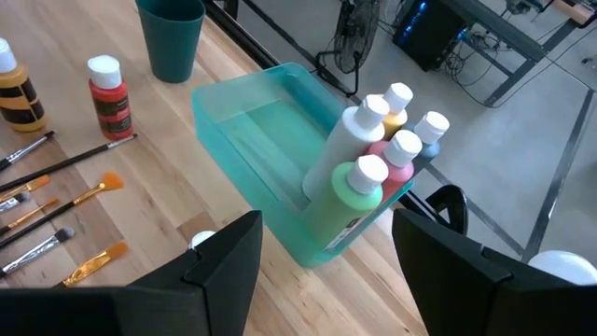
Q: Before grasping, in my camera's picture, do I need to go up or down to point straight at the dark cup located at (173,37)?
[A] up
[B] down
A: A
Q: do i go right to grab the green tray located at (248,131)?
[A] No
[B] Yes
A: A
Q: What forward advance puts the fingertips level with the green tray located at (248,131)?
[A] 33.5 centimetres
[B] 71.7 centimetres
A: A
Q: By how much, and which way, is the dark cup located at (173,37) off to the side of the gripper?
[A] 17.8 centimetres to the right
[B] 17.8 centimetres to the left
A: B
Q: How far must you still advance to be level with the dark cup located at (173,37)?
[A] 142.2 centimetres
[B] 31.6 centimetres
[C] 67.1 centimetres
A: B
